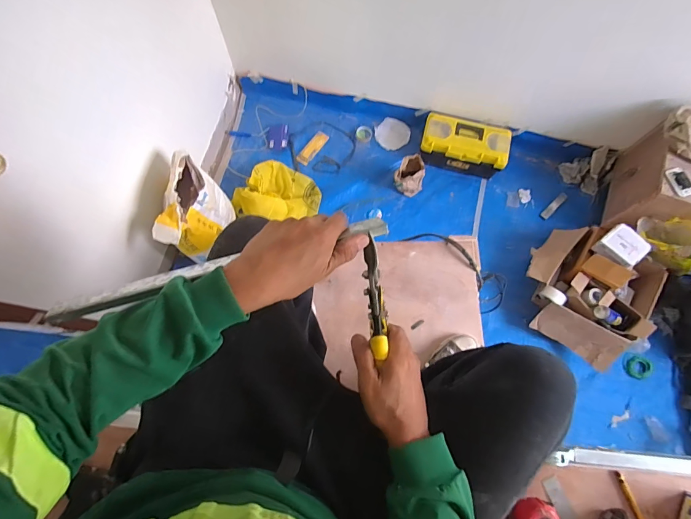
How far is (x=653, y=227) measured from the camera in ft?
4.973

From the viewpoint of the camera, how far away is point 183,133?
155.7cm

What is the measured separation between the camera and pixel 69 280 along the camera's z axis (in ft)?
3.804

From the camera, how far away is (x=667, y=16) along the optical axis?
1.306m

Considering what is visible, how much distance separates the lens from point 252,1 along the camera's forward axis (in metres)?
1.482

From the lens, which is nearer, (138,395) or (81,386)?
(81,386)

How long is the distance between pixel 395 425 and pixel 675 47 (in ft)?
5.775

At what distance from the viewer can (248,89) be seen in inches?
71.18

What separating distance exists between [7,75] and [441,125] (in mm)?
1490

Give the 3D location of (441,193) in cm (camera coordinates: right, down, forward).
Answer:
(46.9, -32.2, 176.2)

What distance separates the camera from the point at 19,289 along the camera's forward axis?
3.418 feet

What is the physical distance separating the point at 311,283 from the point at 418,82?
63.26 inches

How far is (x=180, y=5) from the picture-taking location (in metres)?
1.355

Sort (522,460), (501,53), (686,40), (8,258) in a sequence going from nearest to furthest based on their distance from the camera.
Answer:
1. (522,460)
2. (8,258)
3. (686,40)
4. (501,53)

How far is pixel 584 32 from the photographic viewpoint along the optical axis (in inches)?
58.56

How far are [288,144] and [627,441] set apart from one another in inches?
76.74

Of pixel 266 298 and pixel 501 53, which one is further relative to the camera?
pixel 501 53

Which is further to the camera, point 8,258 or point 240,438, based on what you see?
point 8,258

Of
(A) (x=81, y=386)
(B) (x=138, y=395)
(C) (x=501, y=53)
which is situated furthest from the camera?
(C) (x=501, y=53)

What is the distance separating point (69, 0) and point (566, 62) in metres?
1.827

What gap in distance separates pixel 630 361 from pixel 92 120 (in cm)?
220.9

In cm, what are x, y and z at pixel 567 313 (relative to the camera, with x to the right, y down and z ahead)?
(87.8, 21.3, 142.9)

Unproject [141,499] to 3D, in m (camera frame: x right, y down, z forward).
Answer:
(-0.211, 0.247, 0.373)
